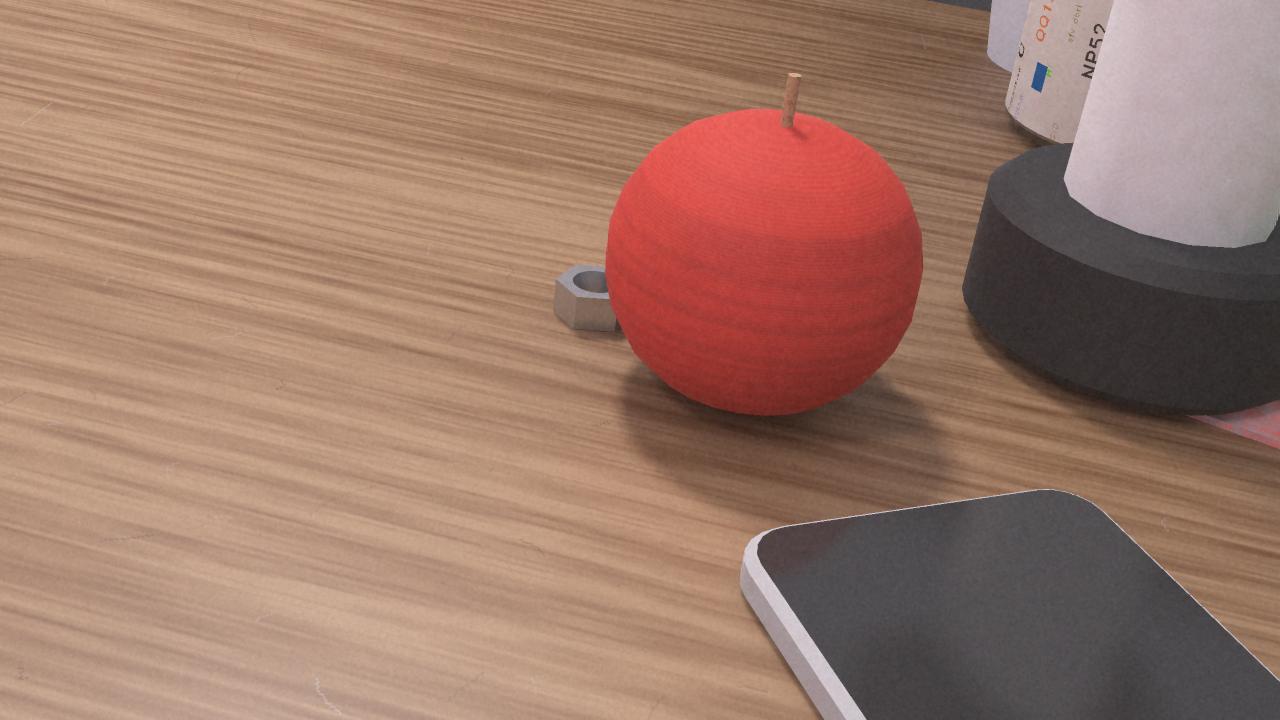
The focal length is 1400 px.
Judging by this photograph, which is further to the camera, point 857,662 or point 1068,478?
point 1068,478

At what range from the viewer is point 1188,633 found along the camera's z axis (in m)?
0.232

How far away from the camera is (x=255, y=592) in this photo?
0.228 meters

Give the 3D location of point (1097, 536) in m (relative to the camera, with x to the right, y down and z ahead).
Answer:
(0.083, 0.032, 0.254)

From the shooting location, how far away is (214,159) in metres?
0.374

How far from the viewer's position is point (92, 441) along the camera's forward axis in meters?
0.258

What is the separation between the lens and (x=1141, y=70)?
294 millimetres

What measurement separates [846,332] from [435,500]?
0.270 ft

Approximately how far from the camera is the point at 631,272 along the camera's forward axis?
0.270 m

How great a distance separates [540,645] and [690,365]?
0.068 metres

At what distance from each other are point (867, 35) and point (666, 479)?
1.066 ft

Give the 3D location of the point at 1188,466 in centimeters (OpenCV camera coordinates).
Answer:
(11.5, 2.2, 29.4)

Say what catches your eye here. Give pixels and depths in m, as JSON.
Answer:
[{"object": "nut", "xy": [585, 299], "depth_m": 0.311}]

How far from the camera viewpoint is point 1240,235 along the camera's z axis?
30.3 centimetres

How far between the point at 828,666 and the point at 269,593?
0.091 m

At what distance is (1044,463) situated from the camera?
28.9 centimetres

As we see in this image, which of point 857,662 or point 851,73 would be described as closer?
point 857,662

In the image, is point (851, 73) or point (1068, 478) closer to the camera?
point (1068, 478)
